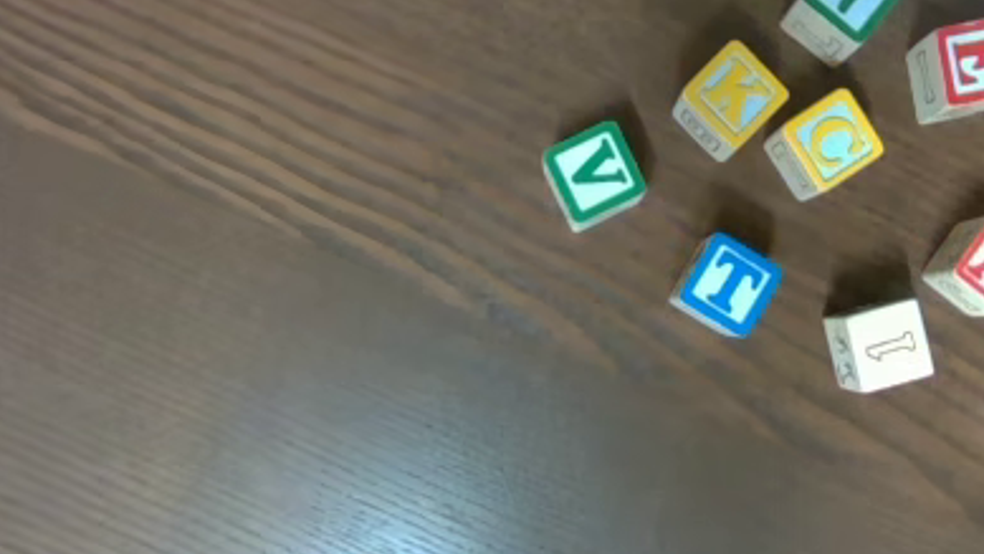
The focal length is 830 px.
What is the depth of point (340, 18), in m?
0.328
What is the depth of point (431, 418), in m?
0.337
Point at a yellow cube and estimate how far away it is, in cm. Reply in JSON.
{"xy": [823, 147], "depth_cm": 30.8}
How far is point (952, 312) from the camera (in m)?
0.343
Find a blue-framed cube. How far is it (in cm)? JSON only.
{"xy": [732, 277], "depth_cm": 30.8}
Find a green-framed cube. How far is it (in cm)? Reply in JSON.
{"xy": [593, 173], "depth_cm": 30.5}
